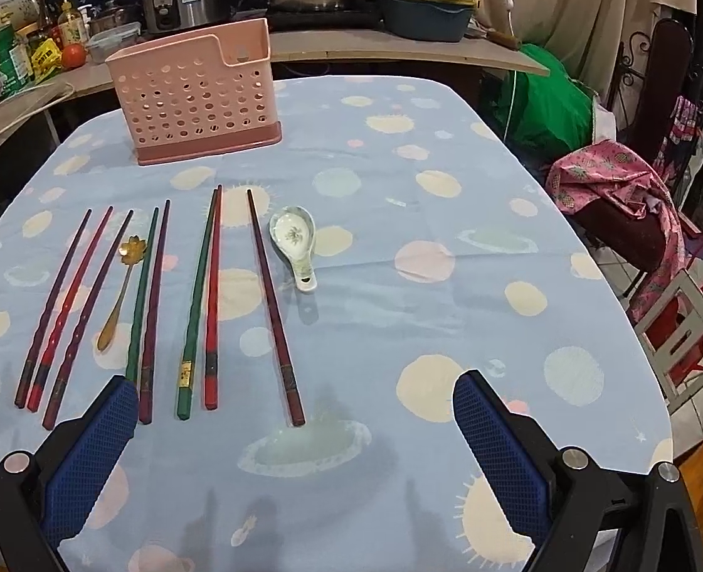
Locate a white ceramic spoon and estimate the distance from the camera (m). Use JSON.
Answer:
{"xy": [296, 242], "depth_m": 0.316}

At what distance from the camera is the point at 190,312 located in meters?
0.270

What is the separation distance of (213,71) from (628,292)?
1503 millimetres

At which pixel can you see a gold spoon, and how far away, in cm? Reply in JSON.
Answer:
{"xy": [121, 291], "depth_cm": 28.0}

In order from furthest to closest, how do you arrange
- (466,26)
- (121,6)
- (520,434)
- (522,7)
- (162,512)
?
(522,7) → (121,6) → (466,26) → (162,512) → (520,434)

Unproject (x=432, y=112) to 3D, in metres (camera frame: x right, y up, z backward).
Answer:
(0.122, 0.244, -0.509)

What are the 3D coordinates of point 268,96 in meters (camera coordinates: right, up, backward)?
(-0.089, 0.214, -0.394)

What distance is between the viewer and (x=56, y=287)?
278mm

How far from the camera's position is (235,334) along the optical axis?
25.7 centimetres

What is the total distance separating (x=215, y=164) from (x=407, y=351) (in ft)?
0.994

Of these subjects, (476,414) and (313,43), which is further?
(313,43)

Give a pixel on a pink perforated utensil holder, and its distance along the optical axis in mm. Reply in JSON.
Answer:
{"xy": [194, 94], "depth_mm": 365}

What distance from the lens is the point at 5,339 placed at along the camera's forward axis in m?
0.236

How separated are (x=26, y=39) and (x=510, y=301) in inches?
51.77

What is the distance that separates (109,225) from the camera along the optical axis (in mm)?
337

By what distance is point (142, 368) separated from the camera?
0.230 m

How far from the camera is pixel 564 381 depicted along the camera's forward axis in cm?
23.4

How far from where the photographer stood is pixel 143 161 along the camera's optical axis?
1.363 ft

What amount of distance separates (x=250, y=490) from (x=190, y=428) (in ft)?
0.179

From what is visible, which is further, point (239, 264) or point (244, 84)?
point (244, 84)
